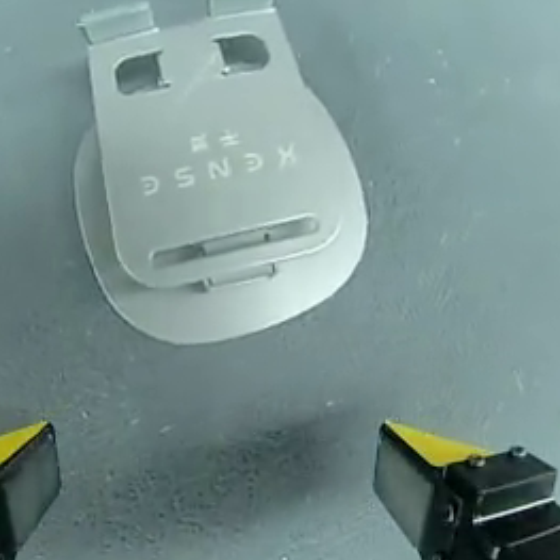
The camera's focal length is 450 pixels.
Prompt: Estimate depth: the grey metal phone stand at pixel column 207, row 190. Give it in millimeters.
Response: 113 millimeters.

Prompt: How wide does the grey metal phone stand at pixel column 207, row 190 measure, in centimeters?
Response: 8.7 centimeters.

